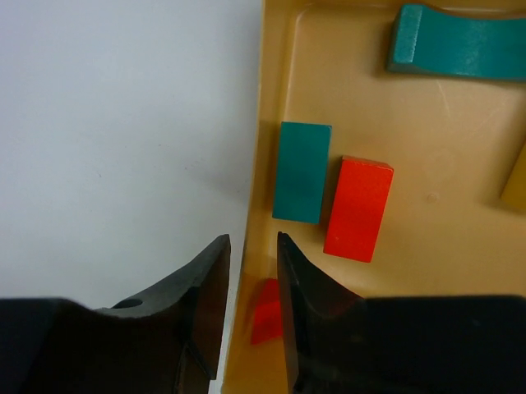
> Hauling the yellow block @ (514, 194) over to the red block @ (364, 180), which side of the yellow block @ (514, 194) is the leading side, right or left?
left
> If a detector's box for the yellow block @ (514, 194) landed squarely on the red block @ (364, 180), is the box displaced to the left or right of where it belongs?
left
